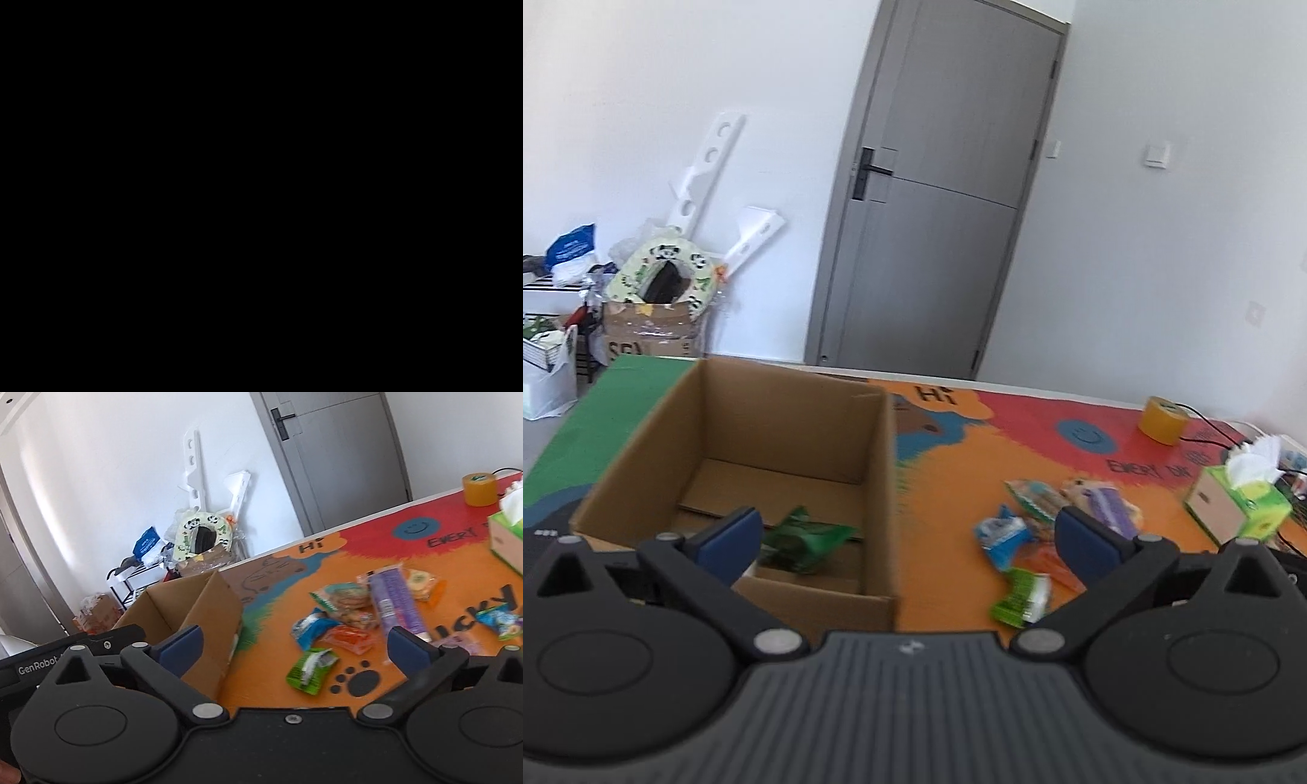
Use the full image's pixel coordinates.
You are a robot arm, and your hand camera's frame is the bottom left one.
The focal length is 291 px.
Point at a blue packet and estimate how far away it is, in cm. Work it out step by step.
Location: (310, 626)
Endpoints: (296, 641), (327, 616)
Size in pixels = sqrt((327 - 296)**2 + (641 - 616)**2) = 40 px
True size ~ 4.8 cm
Distance = focal length * true size / size in pixels = 291 * 4.8 / 40 = 34.9 cm
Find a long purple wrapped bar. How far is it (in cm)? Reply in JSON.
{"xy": [396, 603], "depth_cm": 30.1}
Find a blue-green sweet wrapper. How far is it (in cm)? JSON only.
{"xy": [504, 621], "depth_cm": 22.8}
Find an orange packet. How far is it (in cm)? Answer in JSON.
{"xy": [349, 638], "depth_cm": 30.1}
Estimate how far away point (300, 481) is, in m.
1.918
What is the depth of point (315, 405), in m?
1.705
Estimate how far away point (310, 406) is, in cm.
170.6
